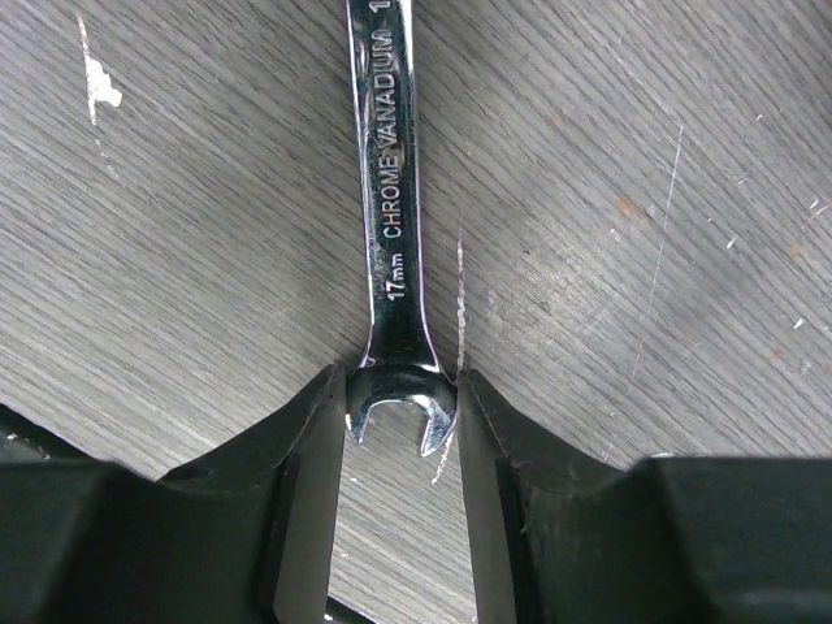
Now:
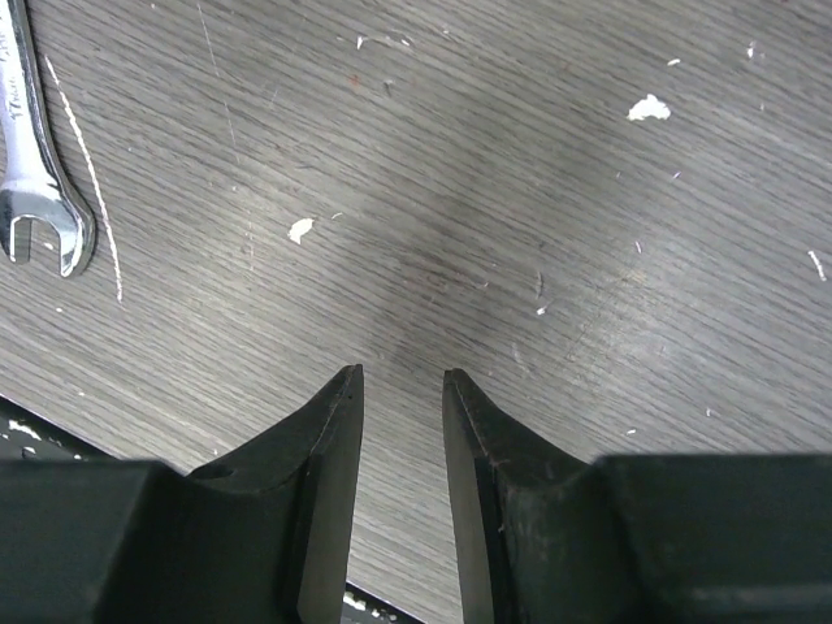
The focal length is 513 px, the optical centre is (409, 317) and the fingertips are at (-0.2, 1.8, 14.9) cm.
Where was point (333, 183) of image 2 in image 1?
[710, 431]
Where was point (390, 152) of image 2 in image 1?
[774, 418]
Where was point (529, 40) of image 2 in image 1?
out of view
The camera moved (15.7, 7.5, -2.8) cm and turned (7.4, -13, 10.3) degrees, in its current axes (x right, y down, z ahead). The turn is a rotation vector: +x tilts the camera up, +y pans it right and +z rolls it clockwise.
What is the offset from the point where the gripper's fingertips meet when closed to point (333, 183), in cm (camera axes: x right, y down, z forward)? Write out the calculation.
In image 1: (710, 431)
Lens distortion: small
Without the rotation = (710, 431) rotated by (-7.4, 13, -10.3) degrees = (937, 451)
Disparity in x = 937 - 333 = 604 px
Pixels from centre = 937 - 409 = 528 px
Depth = (focal length × move right - pixels from centre × move ahead) / disparity = (513 × 15.7 - 528 × (-2.8)) / 604 = (8054.1 - (-1478.4)) / 604 = 9532.5 / 604 = 15.8 cm
Right of the camera = (x - centre x) × depth / focal length = (333 - 409) × 15.8 / 513 = -2.3 cm
Down from the camera = (y - centre y) × depth / focal length = (183 - 317) × 15.8 / 513 = -4.1 cm
From the fingertips = (right, down, depth) - fingertips = (-2.3, -4.1, 15.8) - (-0.2, 1.8, 14.9) = (-2.1, -5.9, 0.9) cm
Between the fingers? no
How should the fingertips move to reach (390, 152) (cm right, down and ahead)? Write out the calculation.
In image 1: (774, 418)
Lens distortion: small
Without the rotation = (774, 418) rotated by (-7.4, 13, -10.3) degrees = (1028, 423)
Disparity in x = 1028 - 390 = 638 px
Pixels from centre = 1028 - 409 = 619 px
Depth = (focal length × move right - pixels from centre × move ahead) / disparity = (513 × 15.7 - 619 × (-2.8)) / 638 = (8054.1 - (-1733.2)) / 638 = 9787.3 / 638 = 15.3 cm
Right of the camera = (x - centre x) × depth / focal length = (390 - 409) × 15.3 / 513 = -0.6 cm
Down from the camera = (y - centre y) × depth / focal length = (152 - 317) × 15.3 / 513 = -4.9 cm
From the fingertips = (right, down, depth) - fingertips = (-0.6, -4.9, 15.3) - (-0.2, 1.8, 14.9) = (-0.4, -6.7, 0.4) cm
Between the fingers? no
